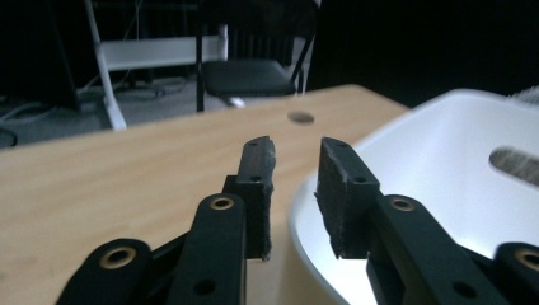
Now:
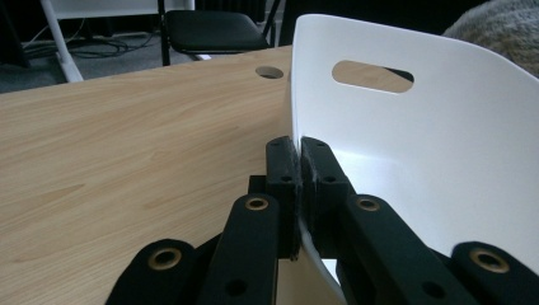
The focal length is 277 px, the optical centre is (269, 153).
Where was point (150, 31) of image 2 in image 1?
[186, 76]
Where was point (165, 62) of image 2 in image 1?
[200, 106]
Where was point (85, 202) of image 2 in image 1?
hidden
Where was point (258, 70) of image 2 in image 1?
[290, 115]
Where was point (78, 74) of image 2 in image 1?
[120, 117]
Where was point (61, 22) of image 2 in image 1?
[111, 72]
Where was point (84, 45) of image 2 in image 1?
[128, 90]
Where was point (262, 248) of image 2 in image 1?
on the gripper
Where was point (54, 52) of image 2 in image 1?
[102, 97]
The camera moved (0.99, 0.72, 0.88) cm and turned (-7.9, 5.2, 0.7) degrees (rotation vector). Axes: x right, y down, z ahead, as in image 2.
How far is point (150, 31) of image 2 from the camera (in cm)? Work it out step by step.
In image 1: (186, 76)
Lens distortion: small
With the camera's turn undone = (186, 76) rotated by (7.9, -5.2, -0.7) degrees = (151, 31)
Shift in x = 151 - 150 = 1 px, too small to triangulate
Depth by eye ≈ 200.3 cm
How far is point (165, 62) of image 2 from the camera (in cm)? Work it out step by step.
In image 1: (200, 106)
Lens distortion: small
With the camera's turn undone = (200, 106) rotated by (7.9, -5.2, -0.7) degrees = (169, 65)
Shift in x = 169 - 165 = 4 px, too small to triangulate
Depth by eye ≈ 105.6 cm
